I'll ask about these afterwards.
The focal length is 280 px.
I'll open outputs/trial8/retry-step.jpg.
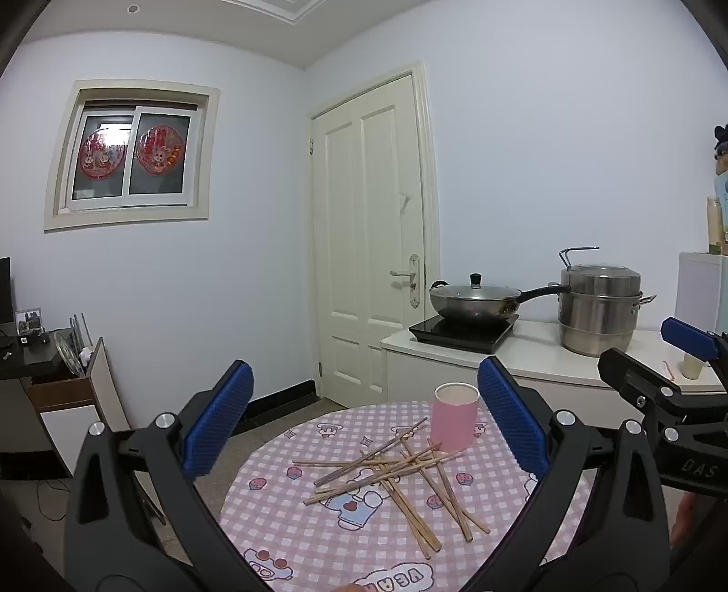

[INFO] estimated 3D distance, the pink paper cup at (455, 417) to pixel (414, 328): 0.440 m
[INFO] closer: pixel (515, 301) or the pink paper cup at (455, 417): the pink paper cup at (455, 417)
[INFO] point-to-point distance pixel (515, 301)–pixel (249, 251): 1.454 m
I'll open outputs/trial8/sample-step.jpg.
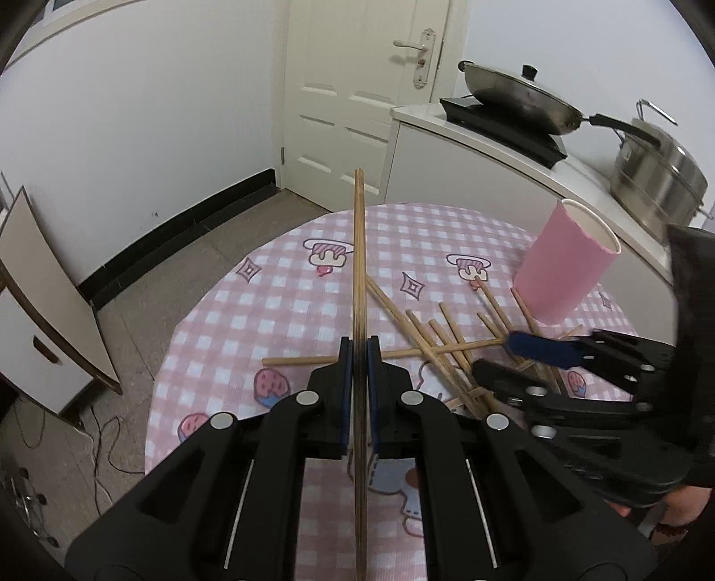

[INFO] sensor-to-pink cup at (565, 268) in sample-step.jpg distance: 0.198 m
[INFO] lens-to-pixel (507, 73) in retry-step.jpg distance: 0.872 m
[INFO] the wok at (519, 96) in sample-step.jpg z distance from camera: 0.403 m
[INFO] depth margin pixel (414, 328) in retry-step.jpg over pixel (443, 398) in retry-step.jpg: 0.370 m
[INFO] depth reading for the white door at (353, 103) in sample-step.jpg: 1.042 m
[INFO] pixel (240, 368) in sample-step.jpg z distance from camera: 0.180 m
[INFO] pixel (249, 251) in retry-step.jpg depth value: 1.601 m
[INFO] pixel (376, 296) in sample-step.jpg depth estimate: 0.242 m
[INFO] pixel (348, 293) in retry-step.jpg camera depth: 1.659 m
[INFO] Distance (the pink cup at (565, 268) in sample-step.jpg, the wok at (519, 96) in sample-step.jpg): 0.432 m
